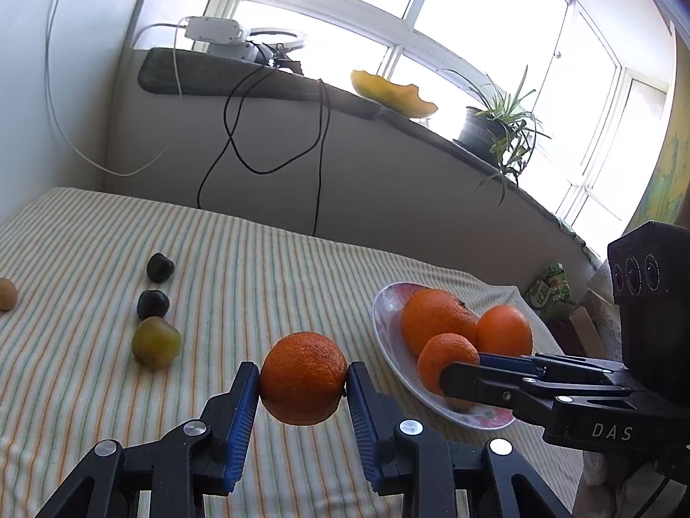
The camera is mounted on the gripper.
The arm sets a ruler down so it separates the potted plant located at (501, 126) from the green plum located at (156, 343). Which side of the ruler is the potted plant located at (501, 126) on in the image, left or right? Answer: Right
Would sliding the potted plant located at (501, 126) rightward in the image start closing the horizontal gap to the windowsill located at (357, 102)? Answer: No
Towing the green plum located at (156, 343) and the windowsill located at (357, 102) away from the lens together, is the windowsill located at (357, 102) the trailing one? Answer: No
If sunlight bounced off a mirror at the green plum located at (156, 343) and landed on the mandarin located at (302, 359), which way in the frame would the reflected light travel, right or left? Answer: Right
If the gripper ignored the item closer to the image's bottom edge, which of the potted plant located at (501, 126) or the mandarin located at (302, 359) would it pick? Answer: The potted plant
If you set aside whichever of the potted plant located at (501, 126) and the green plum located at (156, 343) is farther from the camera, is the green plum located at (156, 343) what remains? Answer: Yes
